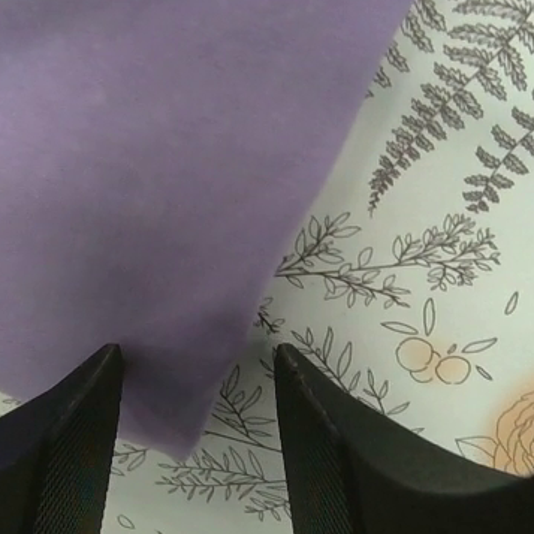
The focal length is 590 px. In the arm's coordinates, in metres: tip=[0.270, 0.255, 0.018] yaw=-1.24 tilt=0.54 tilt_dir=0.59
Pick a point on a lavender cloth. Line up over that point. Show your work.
Lavender cloth: at (24, 142)
Where the gripper would land: (199, 353)
Offset right in the image ≈ -0.040 m
Offset up in the image ≈ 0.054 m
Image right, in the arm's axes = (cos(yaw), sin(yaw)) = (cos(-1.24), sin(-1.24)) = (0.325, -0.946)
Image up, in the arm's axes = (-sin(yaw), cos(yaw)) = (0.946, 0.325)
Move = offset right × image right + offset up × image up = -0.040 × (0.325, -0.946) + 0.054 × (0.946, 0.325) = (0.038, 0.055) m
Goal = tip + move = (0.270, 0.255) + (0.038, 0.055) = (0.308, 0.310) m
Length of the move = √(0.038² + 0.055²) = 0.067 m
Lined up already (within 0.02 m)? 0.067 ≥ 0.02, so no
